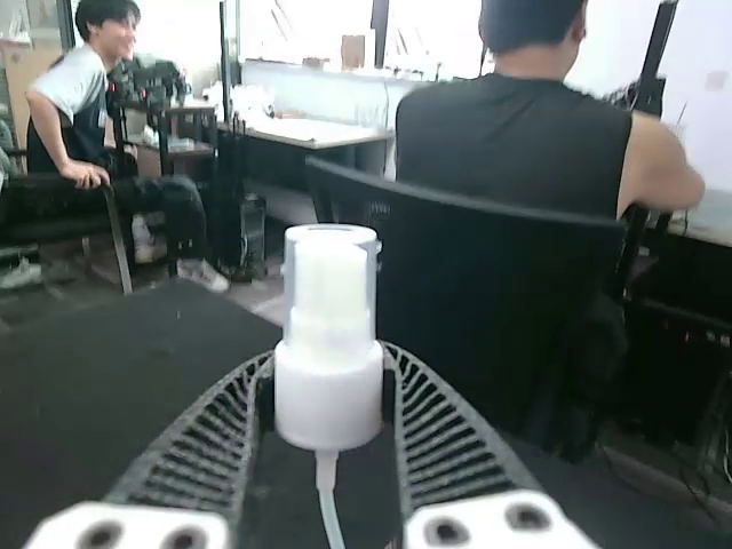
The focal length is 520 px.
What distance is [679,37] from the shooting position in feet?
5.24

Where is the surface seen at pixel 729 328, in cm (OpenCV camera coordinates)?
(87.9, 13.9, 123.0)

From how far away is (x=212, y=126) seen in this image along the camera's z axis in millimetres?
2109

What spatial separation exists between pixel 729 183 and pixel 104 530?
1.97 metres

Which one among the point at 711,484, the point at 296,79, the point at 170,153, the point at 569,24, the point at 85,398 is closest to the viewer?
the point at 85,398

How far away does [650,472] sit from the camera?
1.29m

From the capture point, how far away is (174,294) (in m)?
0.68

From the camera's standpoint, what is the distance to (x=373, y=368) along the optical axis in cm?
12.0

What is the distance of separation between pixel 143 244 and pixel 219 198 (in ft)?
1.16

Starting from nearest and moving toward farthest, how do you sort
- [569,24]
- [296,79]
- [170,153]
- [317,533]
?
[317,533] < [569,24] < [170,153] < [296,79]

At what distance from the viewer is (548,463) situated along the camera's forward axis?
45.5 centimetres

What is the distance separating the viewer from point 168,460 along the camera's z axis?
0.09 m

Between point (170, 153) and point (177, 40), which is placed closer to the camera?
point (170, 153)

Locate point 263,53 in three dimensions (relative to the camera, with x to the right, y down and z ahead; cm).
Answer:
(-48.9, -111.8, 267.8)

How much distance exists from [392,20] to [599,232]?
6.591 ft

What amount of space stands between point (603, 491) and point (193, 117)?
2.01 metres

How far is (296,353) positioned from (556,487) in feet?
1.29

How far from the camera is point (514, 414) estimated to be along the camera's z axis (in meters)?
0.72

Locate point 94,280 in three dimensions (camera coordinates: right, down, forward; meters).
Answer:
(-1.065, 0.043, 2.096)

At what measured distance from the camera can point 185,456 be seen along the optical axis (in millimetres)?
91

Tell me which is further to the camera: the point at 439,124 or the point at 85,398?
the point at 439,124

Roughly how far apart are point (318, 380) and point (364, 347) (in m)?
0.01

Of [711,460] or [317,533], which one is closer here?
[317,533]
